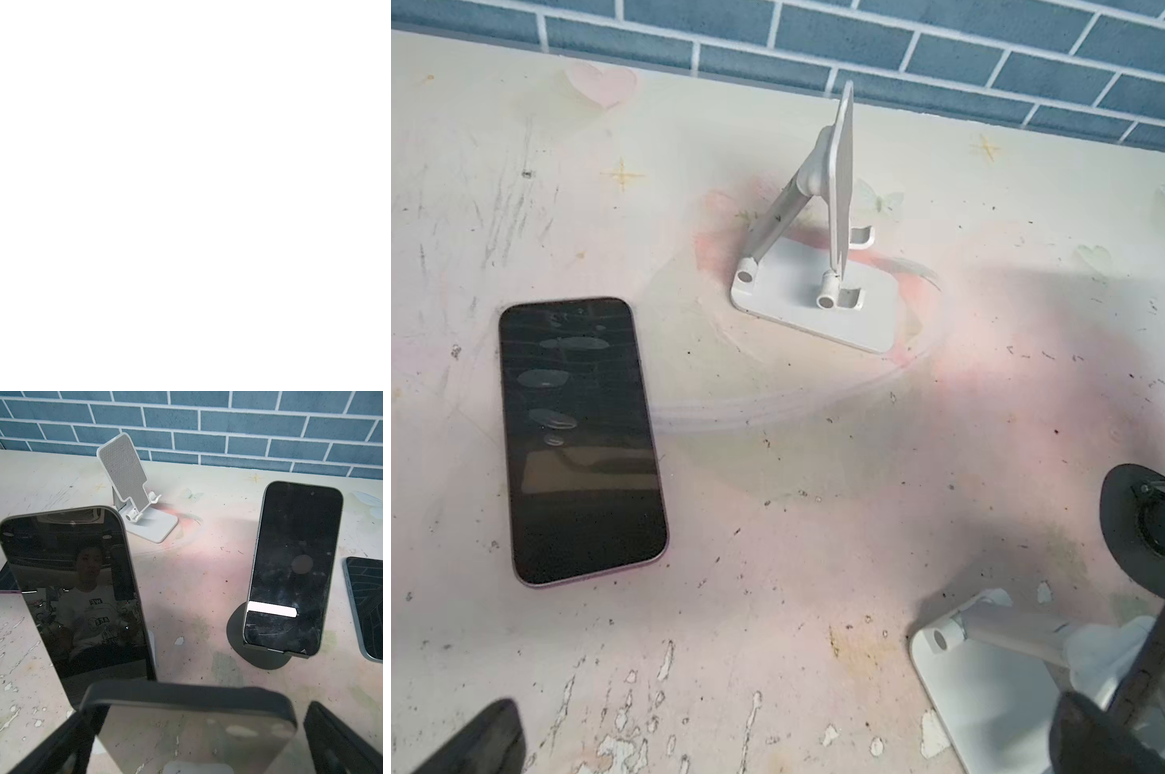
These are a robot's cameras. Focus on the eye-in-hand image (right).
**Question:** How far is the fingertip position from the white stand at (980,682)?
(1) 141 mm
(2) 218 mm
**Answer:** (2) 218 mm

